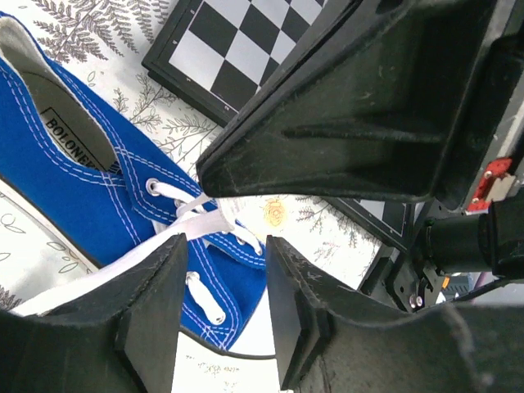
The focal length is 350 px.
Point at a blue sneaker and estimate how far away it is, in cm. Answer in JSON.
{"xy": [50, 145], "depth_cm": 15.9}
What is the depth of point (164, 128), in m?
0.261
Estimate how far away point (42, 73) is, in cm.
15.6
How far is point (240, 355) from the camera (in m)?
0.223
